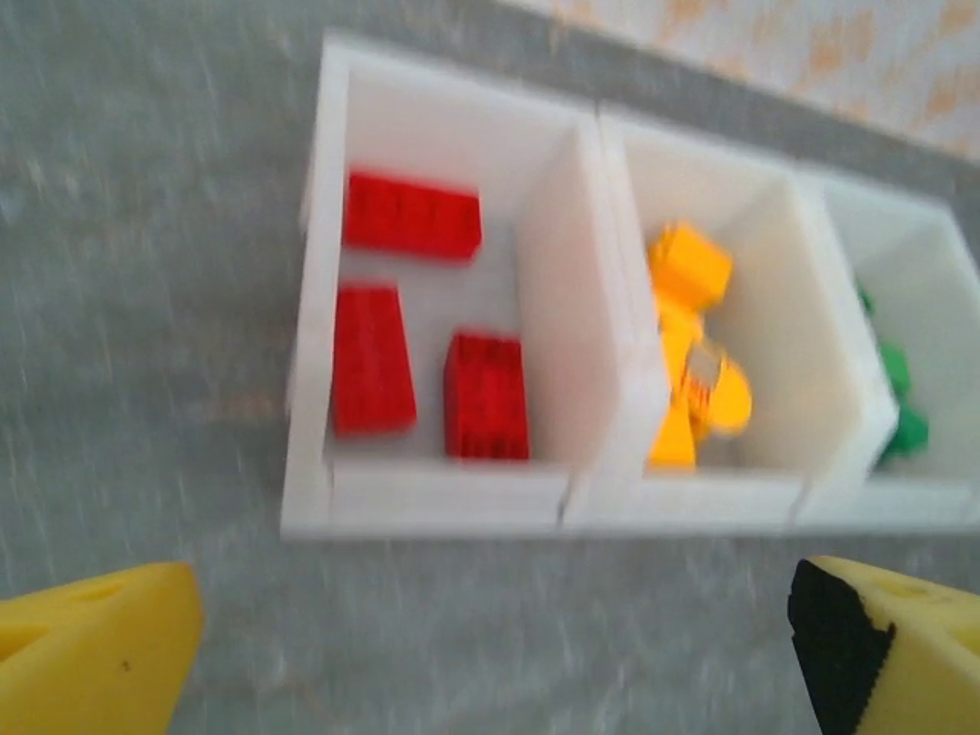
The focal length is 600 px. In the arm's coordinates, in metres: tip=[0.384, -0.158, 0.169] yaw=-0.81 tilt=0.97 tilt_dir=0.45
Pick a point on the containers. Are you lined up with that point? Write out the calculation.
Containers: pixel (443, 498)
Where the gripper would land if lowered straight down: (328, 631)
Gap right in the picture ≈ 0.030 m
Gap up in the picture ≈ 0.043 m
Picture right, in the arm's axes = (cos(yaw), sin(yaw)) = (cos(-0.81), sin(-0.81)) = (0.689, -0.724)
Picture up, in the arm's axes = (-sin(yaw), cos(yaw)) = (0.724, 0.689)
Move = gap right * picture right + gap up * picture up = 0.030 * (0.689, -0.724) + 0.043 * (0.724, 0.689) = (0.052, 0.008) m
Goal = tip + move = (0.384, -0.158) + (0.052, 0.008) = (0.436, -0.150) m
Distance to move = sqrt(0.052^2 + 0.008^2) = 0.053 m
Lined up (within 0.02 m)? 0.053 >= 0.02, so no
